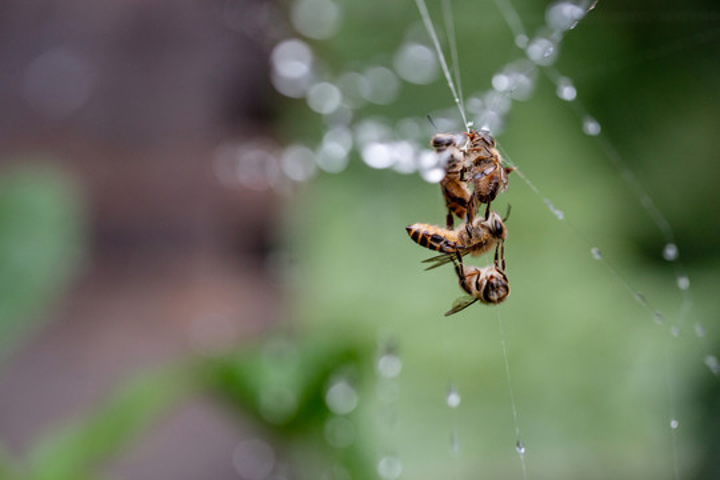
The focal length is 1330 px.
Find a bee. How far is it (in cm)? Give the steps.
Pixel: (459, 238)
Edge pixels: (415, 242), (507, 232)
Size in pixels = √((507 − 415)² + (242 − 232)²) = 93 px
True size ≈ 1.2 cm
Distance = focal length × true size ÷ size in pixels = 1330 × 1.2 ÷ 93 = 17.2 cm
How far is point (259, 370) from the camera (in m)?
0.212
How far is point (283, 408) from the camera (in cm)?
20.9
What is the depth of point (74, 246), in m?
0.252
